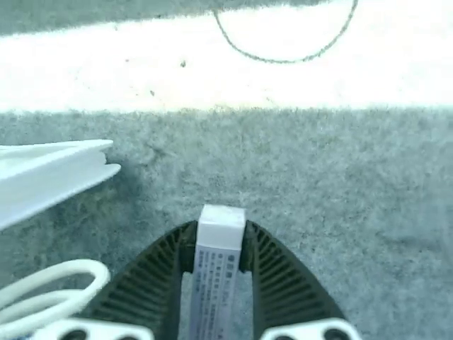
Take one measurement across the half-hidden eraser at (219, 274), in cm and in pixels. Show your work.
Real size: about 1.6 cm
Opposite edges: (193, 270), (236, 277)
Size in pixels = sqrt((236 - 193)^2 + (277 - 270)^2) = 44 px
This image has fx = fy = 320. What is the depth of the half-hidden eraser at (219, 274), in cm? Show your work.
Distance from the camera = focal length * real size / size in pixels = 320 * 1.6 / 44 = 11.6 cm
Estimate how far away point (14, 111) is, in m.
0.23
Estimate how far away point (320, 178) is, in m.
0.19
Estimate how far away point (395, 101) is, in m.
0.19
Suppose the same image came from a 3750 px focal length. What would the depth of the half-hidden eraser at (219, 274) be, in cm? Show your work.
Distance from the camera = focal length * real size / size in pixels = 3750 * 1.6 / 44 = 136.4 cm
